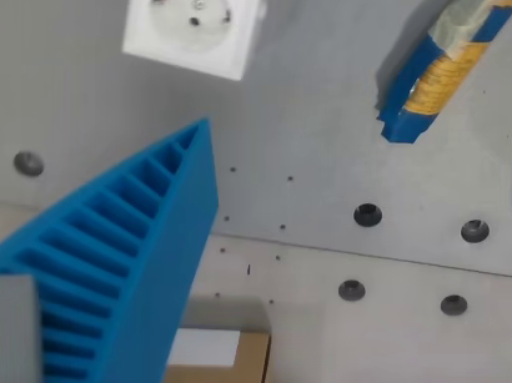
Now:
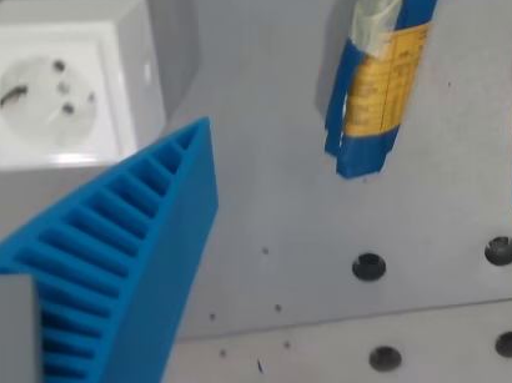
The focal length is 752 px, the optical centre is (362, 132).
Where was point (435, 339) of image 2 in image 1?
[397, 286]
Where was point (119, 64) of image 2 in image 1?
[257, 2]
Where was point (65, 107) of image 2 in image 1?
[192, 20]
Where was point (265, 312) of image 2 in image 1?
[271, 228]
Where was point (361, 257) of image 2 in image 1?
[362, 205]
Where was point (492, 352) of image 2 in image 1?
[437, 308]
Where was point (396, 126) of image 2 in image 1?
[437, 113]
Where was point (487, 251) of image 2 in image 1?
[463, 228]
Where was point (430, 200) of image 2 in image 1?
[435, 176]
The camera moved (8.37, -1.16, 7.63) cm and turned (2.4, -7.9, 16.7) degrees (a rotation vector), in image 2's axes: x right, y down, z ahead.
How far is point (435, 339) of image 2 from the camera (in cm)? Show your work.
Same point in image 1: (397, 286)
Lens distortion: small
Without the rotation = (397, 286) rotated by (-2.4, 7.9, -16.7) degrees = (551, 290)
Shift in x = 551 - 435 = 116 px
Pixels from centre = 551 - 362 = 189 px
Depth = (focal length × move right - pixels from centre × move ahead) / shift = (752 × 8.37 - 189 × 7.63) / 116 = (6294.24 - 1442.07) / 116 = 4852.17 / 116 = 41.8 cm
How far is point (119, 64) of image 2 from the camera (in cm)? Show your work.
Same point in image 1: (257, 2)
Lens distortion: small
Without the rotation = (257, 2) rotated by (-2.4, 7.9, -16.7) degrees = (333, 55)
Shift in x = 333 - 119 = 214 px
Pixels from centre = 333 - 362 = -29 px
Depth = (focal length × move right - pixels from centre × move ahead) / shift = (752 × 8.37 - (-29) × 7.63) / 214 = (6294.24 - (-221.27)) / 214 = 6515.51 / 214 = 30.4 cm
